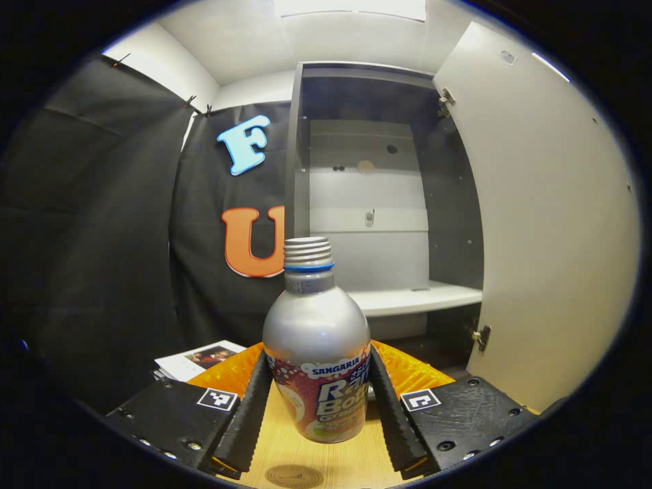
Operator: Which has the larger depth value, the cabinet @ (382,204) or the bottle @ (318,353)? Answer in JSON.
Robot: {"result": "cabinet"}
Operator: Which has the larger depth value, the spot at pixel (435,313) or the spot at pixel (237,213)? Answer in JSON.
Robot: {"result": "spot at pixel (237,213)"}
Operator: Which has the larger depth value, the spot at pixel (311,314) or the spot at pixel (200,249)? Answer in JSON.
Robot: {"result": "spot at pixel (200,249)"}
Operator: Which has the larger depth value, the spot at pixel (335,340) or the spot at pixel (429,219)? Answer in JSON.
Robot: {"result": "spot at pixel (429,219)"}
Operator: Checking: how far is the spot at pixel (311,113) from my camera right now? (in mm) Answer in JSON.
Robot: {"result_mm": 574}
Operator: Can you estimate how far the bottle @ (318,353) is from the cabinet @ (382,204)? (in mm) Answer in JSON.
Robot: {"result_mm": 592}
Operator: what's the real distance the spot at pixel (200,249) to the spot at pixel (335,340)
(in mm) Answer in JSON.
Robot: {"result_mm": 847}
